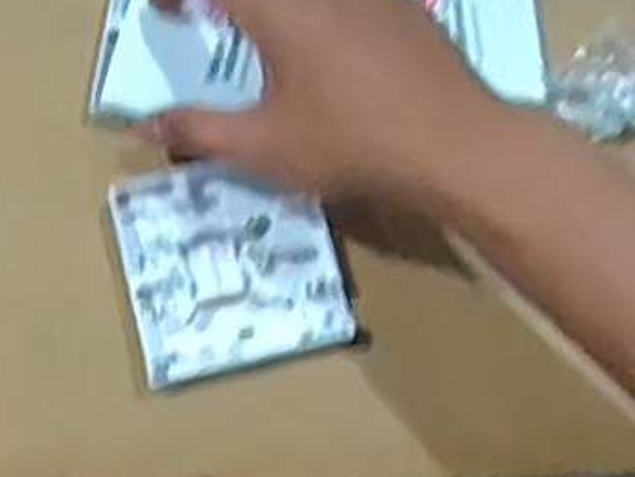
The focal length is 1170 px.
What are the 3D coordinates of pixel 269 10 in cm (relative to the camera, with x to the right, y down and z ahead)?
(-1.8, -8.6, 43.6)

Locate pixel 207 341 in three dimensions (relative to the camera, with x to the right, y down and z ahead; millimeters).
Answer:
(-46, 42, 484)

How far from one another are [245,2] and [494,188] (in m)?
0.120

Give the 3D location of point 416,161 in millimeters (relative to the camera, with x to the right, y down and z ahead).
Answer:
(35, -27, 417)

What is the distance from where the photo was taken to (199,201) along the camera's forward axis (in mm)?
504

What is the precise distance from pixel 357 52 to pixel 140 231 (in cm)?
13.0

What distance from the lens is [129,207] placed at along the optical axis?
1.621ft

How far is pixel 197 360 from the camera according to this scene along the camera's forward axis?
482mm

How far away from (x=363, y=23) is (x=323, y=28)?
0.053ft

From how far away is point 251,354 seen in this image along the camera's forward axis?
487 millimetres

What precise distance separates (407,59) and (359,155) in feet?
0.127

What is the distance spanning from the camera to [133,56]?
50.4 centimetres

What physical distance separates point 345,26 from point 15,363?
200 mm

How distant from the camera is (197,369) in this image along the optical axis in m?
0.482

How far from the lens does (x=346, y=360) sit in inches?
19.34

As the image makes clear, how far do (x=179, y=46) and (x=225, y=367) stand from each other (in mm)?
139

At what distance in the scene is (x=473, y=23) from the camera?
0.525 meters

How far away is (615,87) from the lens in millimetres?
522
